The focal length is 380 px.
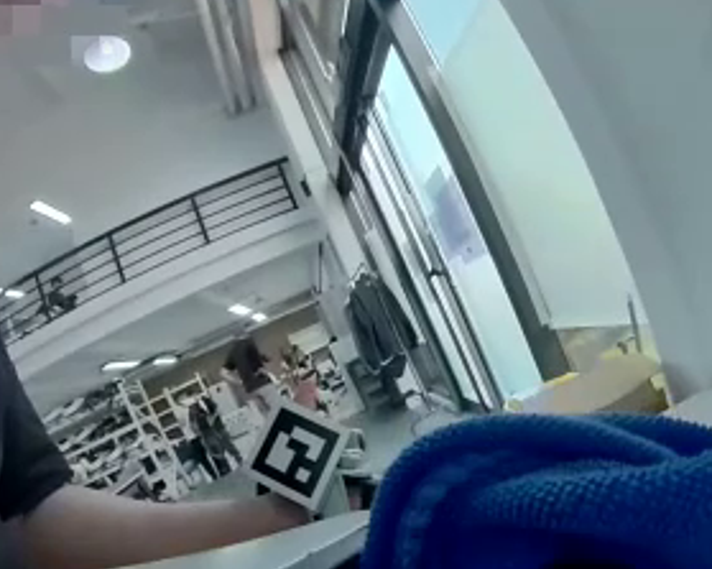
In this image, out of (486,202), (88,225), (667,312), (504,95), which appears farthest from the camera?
(88,225)

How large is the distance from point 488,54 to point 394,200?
1450 mm

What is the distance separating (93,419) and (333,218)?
162.00 inches

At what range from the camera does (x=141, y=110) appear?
4.724m

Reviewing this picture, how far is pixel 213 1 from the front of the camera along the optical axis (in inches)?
141.60

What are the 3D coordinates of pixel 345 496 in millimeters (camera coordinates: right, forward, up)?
(-12, 261, -156)

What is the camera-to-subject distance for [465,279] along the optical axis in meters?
2.172

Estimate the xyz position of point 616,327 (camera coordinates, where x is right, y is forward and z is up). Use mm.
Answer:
(918, 1152, -144)

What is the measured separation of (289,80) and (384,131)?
2628 millimetres

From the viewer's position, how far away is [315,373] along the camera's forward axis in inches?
188.29

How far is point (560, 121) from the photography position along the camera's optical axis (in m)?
1.066

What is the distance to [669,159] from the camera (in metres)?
0.470

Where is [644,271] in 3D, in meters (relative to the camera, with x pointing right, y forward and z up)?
(0.523, 0.578, 0.033)

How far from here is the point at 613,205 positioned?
1.978ft

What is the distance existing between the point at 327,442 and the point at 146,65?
6.021 metres

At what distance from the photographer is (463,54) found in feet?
4.663

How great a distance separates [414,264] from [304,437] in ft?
8.792

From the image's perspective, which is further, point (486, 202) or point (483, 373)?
point (483, 373)

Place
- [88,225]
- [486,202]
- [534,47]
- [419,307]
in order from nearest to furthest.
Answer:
[534,47]
[486,202]
[419,307]
[88,225]

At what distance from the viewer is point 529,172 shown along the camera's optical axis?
1320mm

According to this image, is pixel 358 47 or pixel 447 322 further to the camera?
pixel 447 322

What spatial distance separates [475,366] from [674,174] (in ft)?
6.986

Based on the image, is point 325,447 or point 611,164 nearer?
point 325,447
